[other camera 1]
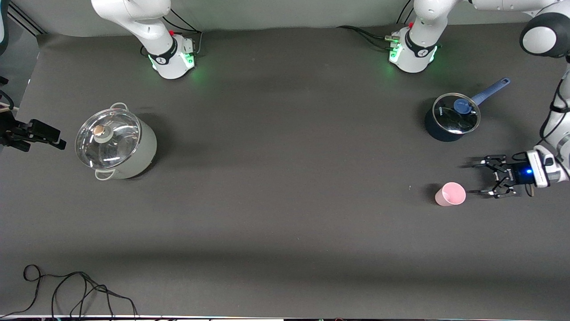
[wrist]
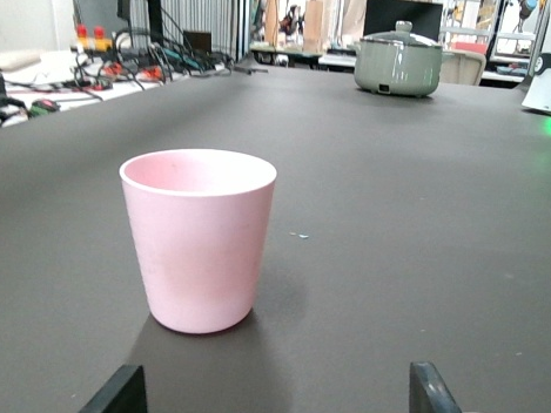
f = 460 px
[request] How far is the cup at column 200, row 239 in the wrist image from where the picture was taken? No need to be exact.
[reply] Depth: 21 centimeters.
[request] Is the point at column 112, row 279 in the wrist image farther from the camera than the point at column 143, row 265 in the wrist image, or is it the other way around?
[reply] The more distant is the point at column 112, row 279 in the wrist image.
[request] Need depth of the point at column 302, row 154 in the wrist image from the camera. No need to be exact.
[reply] Roughly 61 centimeters.
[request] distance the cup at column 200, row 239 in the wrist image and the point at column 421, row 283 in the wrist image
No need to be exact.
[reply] 16 centimeters
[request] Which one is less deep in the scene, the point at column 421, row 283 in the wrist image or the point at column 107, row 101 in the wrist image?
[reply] The closer one is the point at column 421, row 283 in the wrist image.
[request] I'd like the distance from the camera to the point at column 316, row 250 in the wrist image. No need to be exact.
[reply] I'd estimate 34 centimeters.
